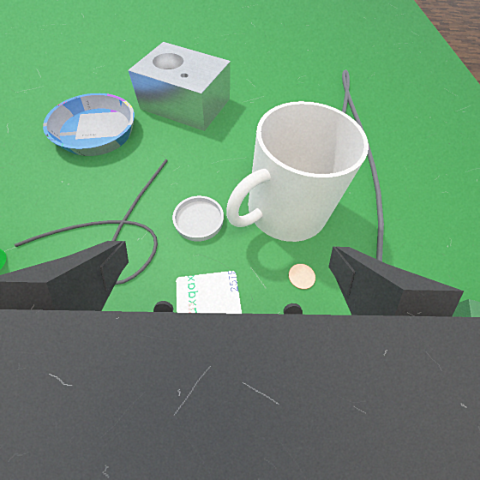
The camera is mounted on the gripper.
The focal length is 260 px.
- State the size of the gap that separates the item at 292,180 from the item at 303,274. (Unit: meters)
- 0.025 meters
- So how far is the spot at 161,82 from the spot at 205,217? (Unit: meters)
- 0.173 meters
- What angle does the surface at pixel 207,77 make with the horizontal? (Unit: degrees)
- 1 degree
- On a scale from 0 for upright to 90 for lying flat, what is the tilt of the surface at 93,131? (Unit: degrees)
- 90 degrees
